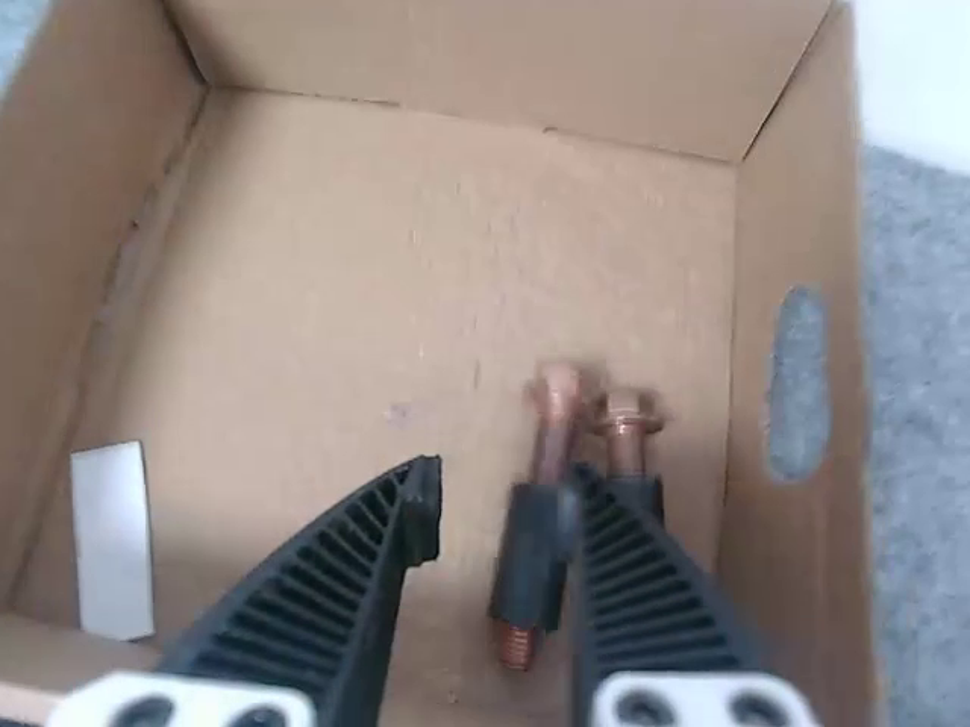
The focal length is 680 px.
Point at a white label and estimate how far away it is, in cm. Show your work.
Location: (111, 536)
Opposite edges: (75, 544), (151, 539)
Size in pixels = √((151 − 75)² + (544 − 539)²) = 76 px
Physical size ≈ 1.9 cm
Distance = focal length × physical size / size in pixels = 680 × 1.9 / 76 = 17.0 cm
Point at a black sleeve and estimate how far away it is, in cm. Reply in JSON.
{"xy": [535, 533], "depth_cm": 16.9}
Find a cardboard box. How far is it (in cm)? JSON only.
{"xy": [378, 258], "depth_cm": 21.0}
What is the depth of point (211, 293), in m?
0.206
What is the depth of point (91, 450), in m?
0.188
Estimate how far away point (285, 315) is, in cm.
20.3
